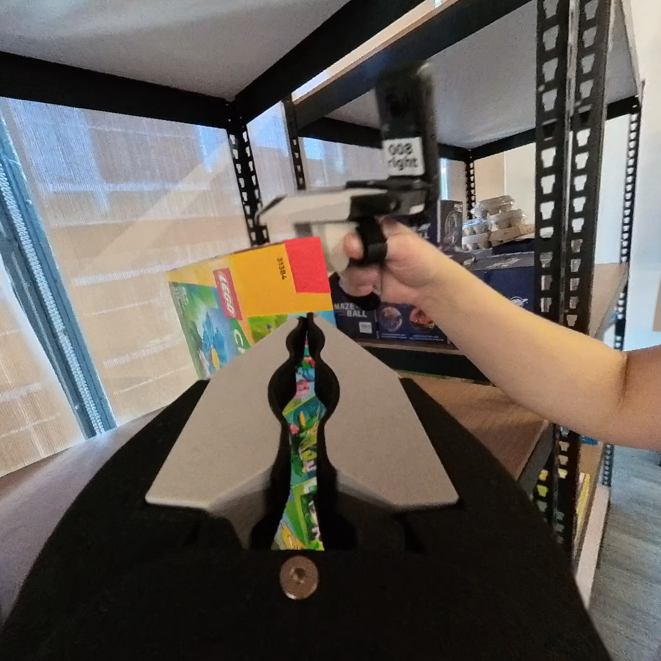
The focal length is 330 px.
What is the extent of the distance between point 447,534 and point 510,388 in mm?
350

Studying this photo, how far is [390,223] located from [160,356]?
55.7cm

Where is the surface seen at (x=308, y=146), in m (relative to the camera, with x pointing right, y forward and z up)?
(-0.063, 0.917, 0.495)

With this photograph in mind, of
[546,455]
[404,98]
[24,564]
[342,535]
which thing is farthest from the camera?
[546,455]

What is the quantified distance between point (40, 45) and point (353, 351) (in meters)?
0.688

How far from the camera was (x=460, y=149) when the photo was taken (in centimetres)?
161.8

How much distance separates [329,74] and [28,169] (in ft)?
2.041

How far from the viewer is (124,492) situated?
6.2 cm

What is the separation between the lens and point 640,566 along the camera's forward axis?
1.389m

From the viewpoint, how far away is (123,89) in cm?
57.8

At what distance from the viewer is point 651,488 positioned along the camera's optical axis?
1.770m

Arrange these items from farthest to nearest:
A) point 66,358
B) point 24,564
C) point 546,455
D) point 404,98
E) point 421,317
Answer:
point 421,317, point 66,358, point 546,455, point 24,564, point 404,98

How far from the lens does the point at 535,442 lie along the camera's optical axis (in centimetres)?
40.0

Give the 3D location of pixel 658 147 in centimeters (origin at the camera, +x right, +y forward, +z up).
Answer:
(185.5, 207.1, 103.3)

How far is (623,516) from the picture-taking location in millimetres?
1624

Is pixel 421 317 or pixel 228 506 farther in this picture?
pixel 421 317

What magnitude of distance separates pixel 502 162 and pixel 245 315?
7.502 ft

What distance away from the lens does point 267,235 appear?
80.6cm

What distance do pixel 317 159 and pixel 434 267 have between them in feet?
2.533

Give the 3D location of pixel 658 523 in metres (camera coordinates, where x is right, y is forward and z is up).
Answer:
(1.492, 1.570, -0.886)

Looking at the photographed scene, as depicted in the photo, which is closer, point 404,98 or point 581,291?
point 404,98

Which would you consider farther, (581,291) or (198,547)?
(581,291)

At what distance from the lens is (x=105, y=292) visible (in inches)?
22.87
